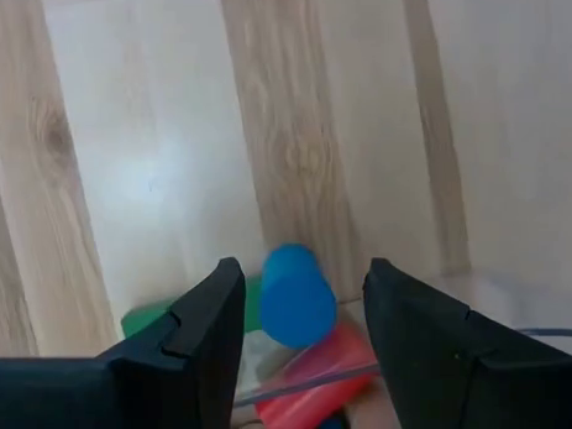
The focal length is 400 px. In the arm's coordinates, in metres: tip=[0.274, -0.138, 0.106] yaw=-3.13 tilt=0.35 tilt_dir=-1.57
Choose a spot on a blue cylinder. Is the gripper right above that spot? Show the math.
Blue cylinder: pixel (297, 292)
Spot straight below the gripper: (289, 255)
Offset right in the image: about 0.002 m
Offset up in the image: about -0.011 m
Image right, in the arm's axes = (cos(yaw), sin(yaw)) = (cos(-3.13), sin(-3.13)) = (-1.000, -0.012)
Image up, in the arm's axes = (-sin(yaw), cos(yaw)) = (0.012, -1.000)
Move = offset right * image right + offset up * image up = 0.002 * (-1.000, -0.012) + (-0.011) * (0.012, -1.000) = (-0.002, 0.011) m
New position = tip + move = (0.274, -0.138) + (-0.002, 0.011) = (0.272, -0.127) m
Length of the move = sqrt((-0.002)^2 + 0.011^2) = 0.011 m
Lined up (within 0.02 m)? 0.011 < 0.02, so yes
